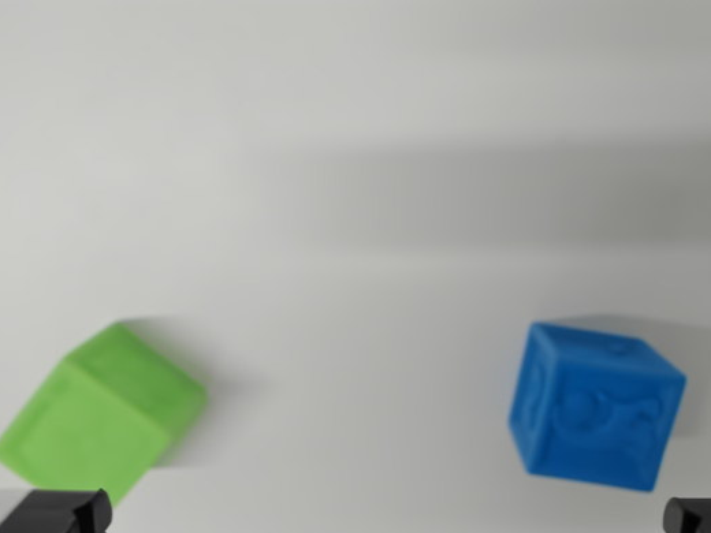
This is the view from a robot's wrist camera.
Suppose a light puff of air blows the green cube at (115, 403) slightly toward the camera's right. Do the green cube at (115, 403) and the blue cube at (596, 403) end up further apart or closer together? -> Closer together
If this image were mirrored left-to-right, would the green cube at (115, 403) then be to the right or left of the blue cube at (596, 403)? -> Right
